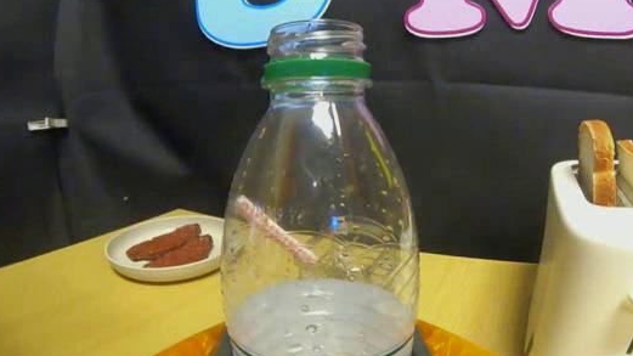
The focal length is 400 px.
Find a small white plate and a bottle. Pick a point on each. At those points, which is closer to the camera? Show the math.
Small white plate: at (134, 267), depth ≈ 42.6 cm
Bottle: at (317, 267), depth ≈ 9.7 cm
Compare the depths: 9.7 < 42.6
Closer to the camera: bottle
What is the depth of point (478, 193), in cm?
51.6
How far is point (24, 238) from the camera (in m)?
0.784
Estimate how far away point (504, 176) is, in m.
0.495
